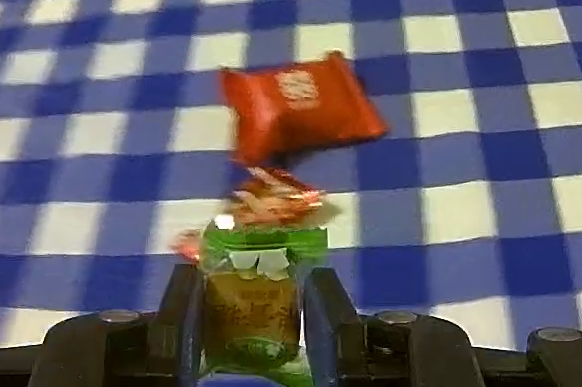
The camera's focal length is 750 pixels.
1. Moving the red pillow-shaped packet near [313, 102] toward the green packet near [252, 269]: up or down, as seen in the picture?
down
2. The red pillow-shaped packet near [313, 102] narrower than 7 centimeters?
yes
3. The red pillow-shaped packet near [313, 102] is the goal; which way does the green packet near [252, 269] move relative to the camera: farther or closer?
farther
